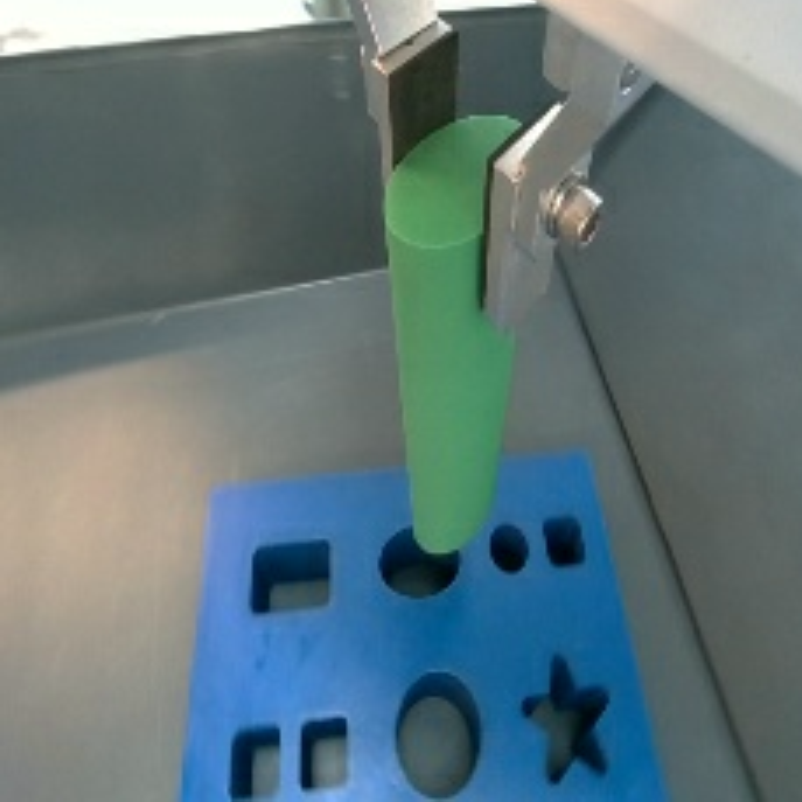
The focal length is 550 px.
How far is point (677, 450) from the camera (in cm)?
37.2
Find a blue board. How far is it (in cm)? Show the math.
Position in the image: (306, 635)
Edges: (197, 628), (625, 628)
Apparent size = 625 - 197 = 428 px
Physical size ≈ 22.7 cm
Depth = focal length · physical size / apparent size = 550 · 22.7 / 428 = 29.2 cm
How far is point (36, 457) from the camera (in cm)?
37.1
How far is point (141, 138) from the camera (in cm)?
36.7
